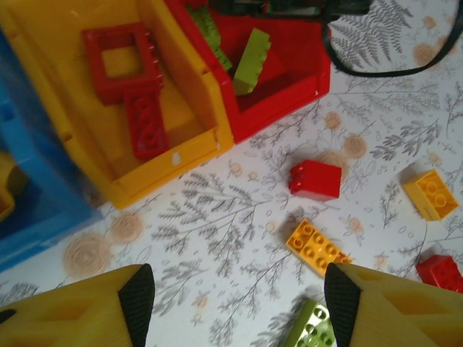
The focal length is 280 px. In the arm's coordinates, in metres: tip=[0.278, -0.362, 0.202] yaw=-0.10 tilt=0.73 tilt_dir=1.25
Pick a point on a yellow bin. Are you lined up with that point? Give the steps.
Yellow bin: pixel (167, 163)
Where the gripper would land if lowered vertically: (201, 258)
Offset right in the picture ≈ -0.033 m
Offset up in the picture ≈ 0.080 m
Picture right, in the arm's axes = (cos(yaw), sin(yaw)) = (cos(-0.10), sin(-0.10)) = (0.995, -0.100)
Picture up, in the arm's axes = (-sin(yaw), cos(yaw)) = (0.100, 0.995)
Move = offset right * picture right + offset up * picture up = -0.033 * (0.995, -0.100) + 0.080 * (0.100, 0.995) = (-0.025, 0.083) m
New position = tip + move = (0.278, -0.362) + (-0.025, 0.083) = (0.253, -0.279) m
Length of the move = sqrt((-0.025)^2 + 0.083^2) = 0.087 m
Lined up (within 0.02 m)? 0.087 >= 0.02, so no
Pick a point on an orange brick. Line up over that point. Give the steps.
Orange brick: pixel (315, 247)
Where the gripper would land if lowered vertically: (201, 258)
Offset right in the picture ≈ 0.108 m
Offset up in the picture ≈ 0.009 m
Picture right, in the arm's axes = (cos(yaw), sin(yaw)) = (cos(-0.10), sin(-0.10)) = (0.995, -0.100)
Picture up, in the arm's axes = (-sin(yaw), cos(yaw)) = (0.100, 0.995)
Move = offset right * picture right + offset up * picture up = 0.108 * (0.995, -0.100) + 0.009 * (0.100, 0.995) = (0.108, -0.002) m
New position = tip + move = (0.278, -0.362) + (0.108, -0.002) = (0.386, -0.364) m
Length of the move = sqrt(0.108^2 + (-0.002)^2) = 0.108 m
Lined up before the move (within 0.02 m)? 0.108 >= 0.02, so no
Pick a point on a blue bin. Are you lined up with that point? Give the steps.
Blue bin: pixel (29, 210)
Where the gripper would land if lowered vertically: (201, 258)
Offset right in the picture ≈ -0.154 m
Offset up in the picture ≈ 0.043 m
Picture right, in the arm's axes = (cos(yaw), sin(yaw)) = (cos(-0.10), sin(-0.10)) = (0.995, -0.100)
Picture up, in the arm's axes = (-sin(yaw), cos(yaw)) = (0.100, 0.995)
Move = offset right * picture right + offset up * picture up = -0.154 * (0.995, -0.100) + 0.043 * (0.100, 0.995) = (-0.149, 0.058) m
New position = tip + move = (0.278, -0.362) + (-0.149, 0.058) = (0.129, -0.304) m
Length of the move = sqrt((-0.149)^2 + 0.058^2) = 0.160 m
Lined up (within 0.02 m)? 0.160 >= 0.02, so no
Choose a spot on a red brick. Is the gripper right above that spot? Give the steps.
Red brick: pixel (315, 179)
Where the gripper would land if lowered vertically: (201, 258)
Offset right in the picture ≈ 0.106 m
Offset up in the picture ≈ 0.073 m
Picture right, in the arm's axes = (cos(yaw), sin(yaw)) = (cos(-0.10), sin(-0.10)) = (0.995, -0.100)
Picture up, in the arm's axes = (-sin(yaw), cos(yaw)) = (0.100, 0.995)
Move = offset right * picture right + offset up * picture up = 0.106 * (0.995, -0.100) + 0.073 * (0.100, 0.995) = (0.113, 0.062) m
New position = tip + move = (0.278, -0.362) + (0.113, 0.062) = (0.391, -0.300) m
Length of the move = sqrt(0.113^2 + 0.062^2) = 0.129 m
Lined up (within 0.02 m)? 0.129 >= 0.02, so no
